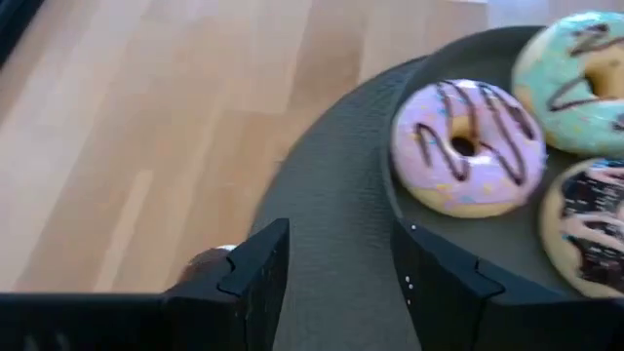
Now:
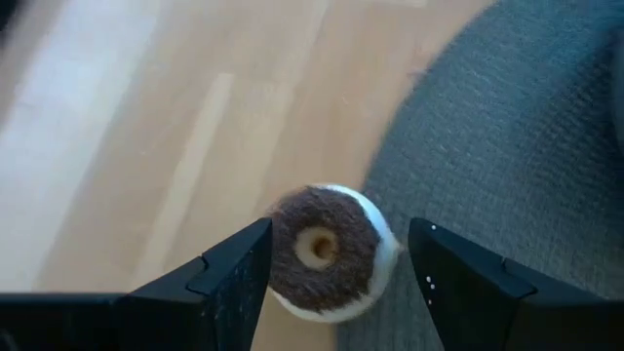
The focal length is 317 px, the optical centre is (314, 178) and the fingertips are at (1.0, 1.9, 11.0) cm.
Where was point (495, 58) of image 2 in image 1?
[328, 148]
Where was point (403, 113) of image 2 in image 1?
[271, 188]
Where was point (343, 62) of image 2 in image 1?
[231, 156]
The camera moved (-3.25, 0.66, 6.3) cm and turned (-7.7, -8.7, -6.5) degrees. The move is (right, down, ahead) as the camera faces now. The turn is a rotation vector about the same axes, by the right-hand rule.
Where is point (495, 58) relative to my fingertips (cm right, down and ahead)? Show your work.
Match in image 1: (328, 148)
Lens distortion: small
Corrected for the turn = (328, 148) rotated by (7.7, 8.7, 6.5) degrees = (384, 108)
Parallax in x = 384 - 495 = -111 px
Pixels from centre = 384 - 314 = 70 px
Depth = (focal length · move right - pixels from centre · move ahead) / parallax = (317 · (-3.25) - 70 · 6.3) / (-111) = (-1030.25 - 441) / (-111) = -1471.25 / (-111) = 13.3 cm
Right of the camera = (x - centre x) · depth / focal length = (495 - 314) · 13.3 / 317 = 7.6 cm
Down from the camera = (y - centre y) · depth / focal length = (58 - 178) · 13.3 / 317 = -5.0 cm
Offset = (right, down, depth) - fingertips = (7.6, -5.0, 13.3) - (1.0, 1.9, 11.0) = (6.6, -6.9, 2.3) cm
If I closed now, would that point be between the fingertips? no
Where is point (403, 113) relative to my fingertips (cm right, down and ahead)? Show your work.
Match in image 1: (271, 188)
Lens distortion: small
Corrected for the turn = (271, 188) rotated by (7.7, 8.7, 6.5) degrees = (321, 143)
Parallax in x = 321 - 403 = -82 px
Pixels from centre = 321 - 314 = 7 px
Depth = (focal length · move right - pixels from centre · move ahead) / parallax = (317 · (-3.25) - 7 · 6.3) / (-82) = (-1030.25 - 44.1) / (-82) = -1074.35 / (-82) = 13.1 cm
Right of the camera = (x - centre x) · depth / focal length = (403 - 314) · 13.1 / 317 = 3.7 cm
Down from the camera = (y - centre y) · depth / focal length = (113 - 178) · 13.1 / 317 = -2.7 cm
Offset = (right, down, depth) - fingertips = (3.7, -2.7, 13.1) - (1.0, 1.9, 11.0) = (2.7, -4.6, 2.1) cm
If I closed now, would that point be between the fingertips? no
